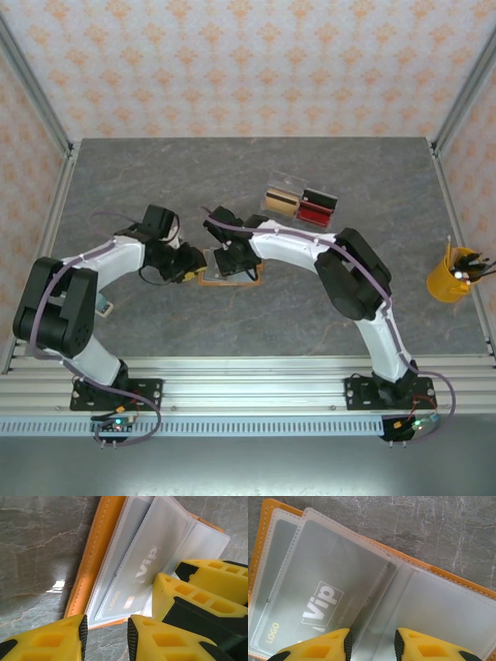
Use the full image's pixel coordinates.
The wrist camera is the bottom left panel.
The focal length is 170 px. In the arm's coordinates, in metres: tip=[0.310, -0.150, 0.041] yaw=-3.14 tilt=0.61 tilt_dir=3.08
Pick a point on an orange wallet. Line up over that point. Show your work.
Orange wallet: at (94, 549)
Spot straight below the gripper: (89, 602)
Offset right in the picture ≈ 0.007 m
Offset up in the picture ≈ 0.033 m
Picture right, in the arm's axes = (cos(yaw), sin(yaw)) = (cos(-3.14), sin(-3.14)) = (-1.000, -0.002)
Picture up, in the arm's axes = (-sin(yaw), cos(yaw)) = (0.002, -1.000)
Move = offset right · picture right + offset up · picture up = 0.007 · (-1.000, -0.002) + 0.033 · (0.002, -1.000) = (-0.007, -0.033) m
Target = tip + move = (0.310, -0.150) + (-0.007, -0.033) = (0.303, -0.183) m
Distance to move = √((-0.007)² + (-0.033)²) = 0.034 m
Lined up before moving (within 0.02 m)? 0.034 ≥ 0.02, so no
